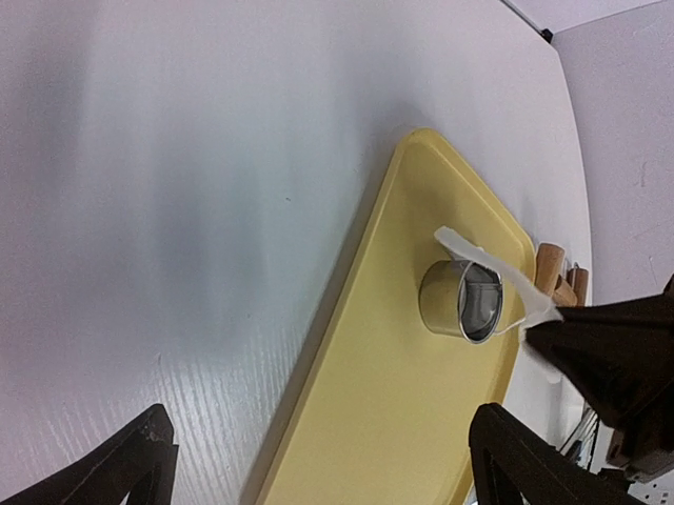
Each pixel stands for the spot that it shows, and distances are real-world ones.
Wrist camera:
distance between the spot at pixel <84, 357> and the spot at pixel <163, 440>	3.0 in
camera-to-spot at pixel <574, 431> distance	19.2 in
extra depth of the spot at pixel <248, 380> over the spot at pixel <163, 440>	3.5 in
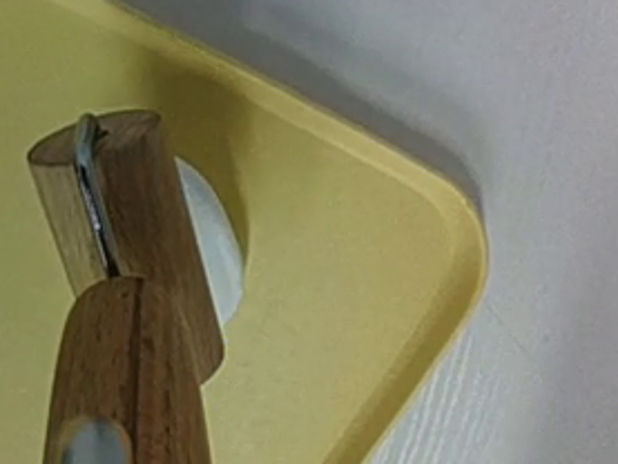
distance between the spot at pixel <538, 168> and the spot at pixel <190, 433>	7.1 in
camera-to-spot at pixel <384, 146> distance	9.5 in
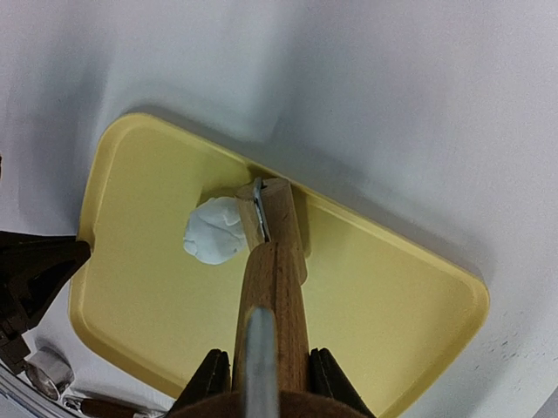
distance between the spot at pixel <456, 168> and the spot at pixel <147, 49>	8.6 in
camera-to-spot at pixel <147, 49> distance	6.8 in
